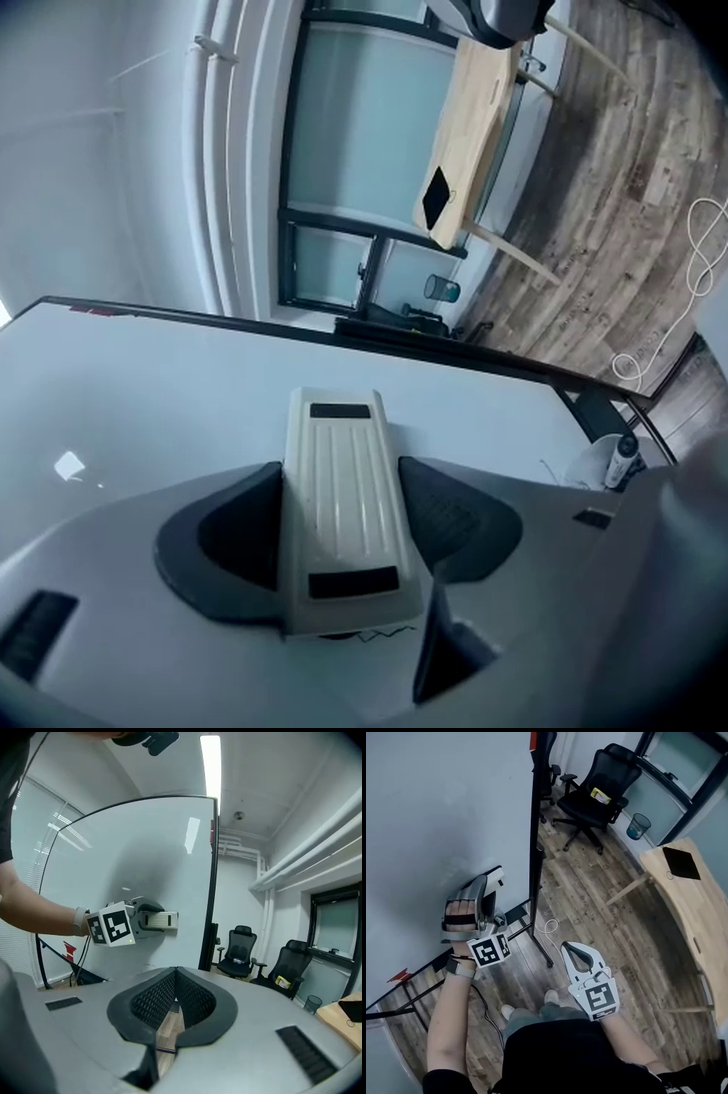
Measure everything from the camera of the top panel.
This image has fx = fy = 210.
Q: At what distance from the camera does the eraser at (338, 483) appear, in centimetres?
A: about 8.4 cm
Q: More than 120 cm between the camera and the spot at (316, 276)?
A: yes
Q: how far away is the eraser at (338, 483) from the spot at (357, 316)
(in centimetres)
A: about 212.7 cm
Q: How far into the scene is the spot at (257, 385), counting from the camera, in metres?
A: about 0.154 m
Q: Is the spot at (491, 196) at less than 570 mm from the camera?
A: no
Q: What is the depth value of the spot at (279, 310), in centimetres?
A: about 214.8 cm
